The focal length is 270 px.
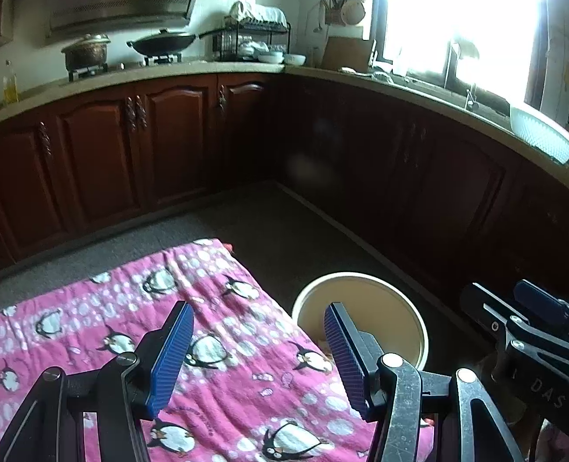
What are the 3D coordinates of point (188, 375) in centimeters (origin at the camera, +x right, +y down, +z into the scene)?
(-10.5, 16.2, 25.7)

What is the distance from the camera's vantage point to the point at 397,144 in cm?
99.0

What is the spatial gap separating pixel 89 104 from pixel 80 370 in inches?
41.12

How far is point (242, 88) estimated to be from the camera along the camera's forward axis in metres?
1.234

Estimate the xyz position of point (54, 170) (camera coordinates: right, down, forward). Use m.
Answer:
(-0.957, -0.276, 0.815)

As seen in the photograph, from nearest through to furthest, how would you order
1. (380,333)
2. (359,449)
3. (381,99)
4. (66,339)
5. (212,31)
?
(359,449) → (66,339) → (380,333) → (381,99) → (212,31)

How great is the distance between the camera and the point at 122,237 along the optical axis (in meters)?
1.196

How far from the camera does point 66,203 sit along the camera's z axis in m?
0.922

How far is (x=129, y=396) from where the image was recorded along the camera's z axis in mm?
58

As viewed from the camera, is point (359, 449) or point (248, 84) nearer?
point (359, 449)

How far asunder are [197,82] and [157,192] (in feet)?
1.903

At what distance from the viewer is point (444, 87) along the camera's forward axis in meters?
1.193

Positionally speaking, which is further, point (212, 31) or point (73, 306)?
point (212, 31)

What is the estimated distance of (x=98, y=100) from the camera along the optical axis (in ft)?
2.670

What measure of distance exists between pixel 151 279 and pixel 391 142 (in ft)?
3.303

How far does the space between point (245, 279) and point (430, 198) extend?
0.870 metres

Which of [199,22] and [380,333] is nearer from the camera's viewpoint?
[380,333]

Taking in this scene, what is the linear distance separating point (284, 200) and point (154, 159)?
2.594 feet

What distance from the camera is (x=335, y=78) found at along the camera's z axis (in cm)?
108.2

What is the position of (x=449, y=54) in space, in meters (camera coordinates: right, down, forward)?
(0.968, -1.010, 1.081)

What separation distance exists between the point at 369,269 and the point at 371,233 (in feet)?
0.563

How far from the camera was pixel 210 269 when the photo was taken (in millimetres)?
392

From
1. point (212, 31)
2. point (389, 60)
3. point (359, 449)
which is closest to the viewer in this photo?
point (359, 449)
